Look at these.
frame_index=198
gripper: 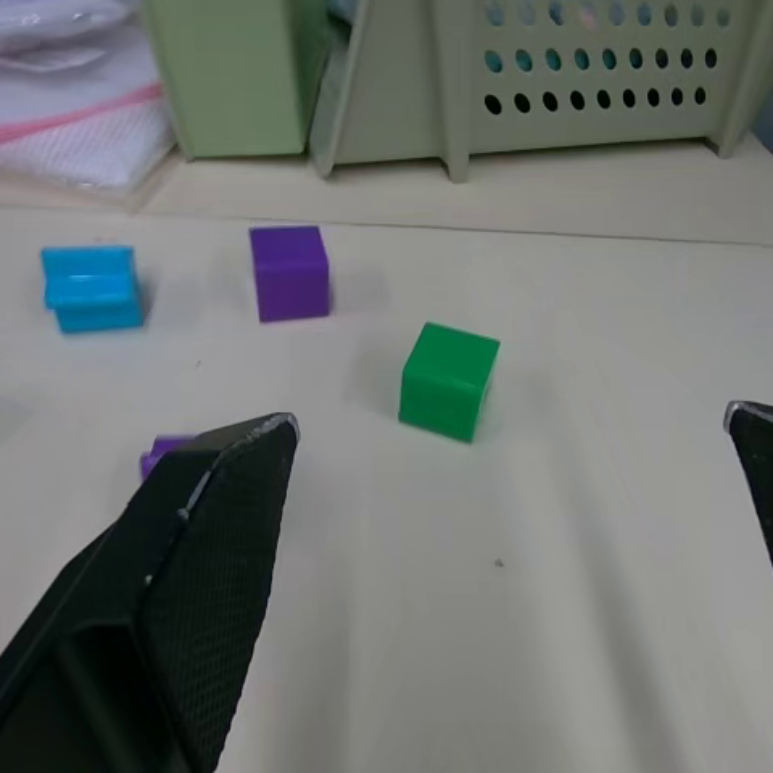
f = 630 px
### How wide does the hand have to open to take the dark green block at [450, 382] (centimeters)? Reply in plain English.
The estimated width of the dark green block at [450, 382] is 2.9 centimetres.

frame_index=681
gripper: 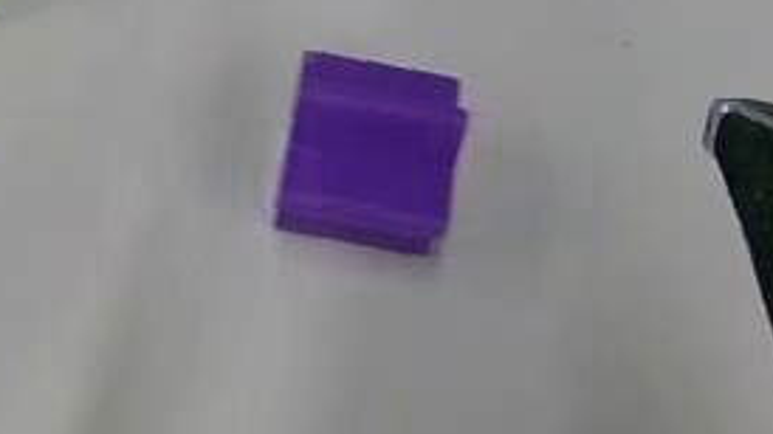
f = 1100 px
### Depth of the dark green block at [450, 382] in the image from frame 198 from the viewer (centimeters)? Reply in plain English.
The distance between the camera and the dark green block at [450, 382] in the image from frame 198 comes out to 20.9 centimetres.

